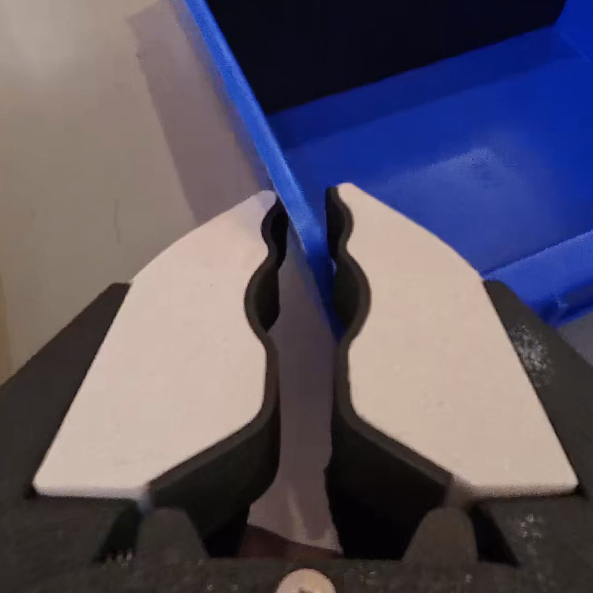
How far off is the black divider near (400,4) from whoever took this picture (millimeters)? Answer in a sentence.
Along the camera's viewing axis, the black divider near (400,4) is 219 mm out.

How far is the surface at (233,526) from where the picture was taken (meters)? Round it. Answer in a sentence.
The surface at (233,526) sits 0.17 m from the camera.

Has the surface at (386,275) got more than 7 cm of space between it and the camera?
yes

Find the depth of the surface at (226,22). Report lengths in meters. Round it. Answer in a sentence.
Seen from the camera, the surface at (226,22) lies at a depth of 0.19 m.

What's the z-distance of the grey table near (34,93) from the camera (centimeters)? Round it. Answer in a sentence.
In this image, the depth of the grey table near (34,93) is roughly 27 cm.

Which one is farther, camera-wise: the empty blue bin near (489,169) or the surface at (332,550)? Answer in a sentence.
Of the empty blue bin near (489,169) and the surface at (332,550), the one farther from the camera is the empty blue bin near (489,169).

